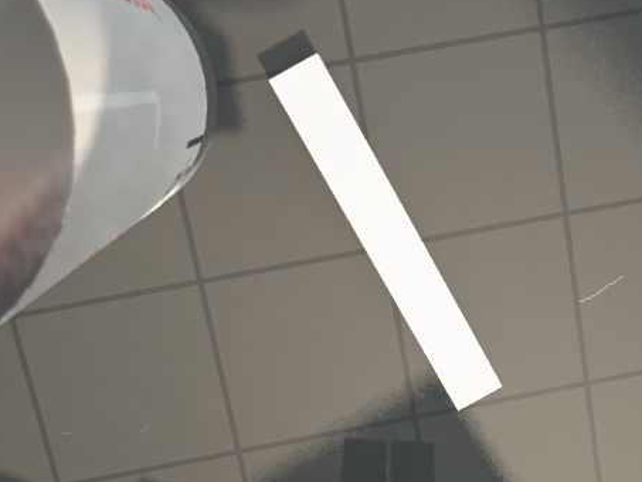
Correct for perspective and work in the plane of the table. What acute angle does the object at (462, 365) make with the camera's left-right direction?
60 degrees
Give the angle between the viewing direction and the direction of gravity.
13 degrees
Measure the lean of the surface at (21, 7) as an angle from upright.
0 degrees
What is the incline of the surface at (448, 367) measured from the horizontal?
0 degrees
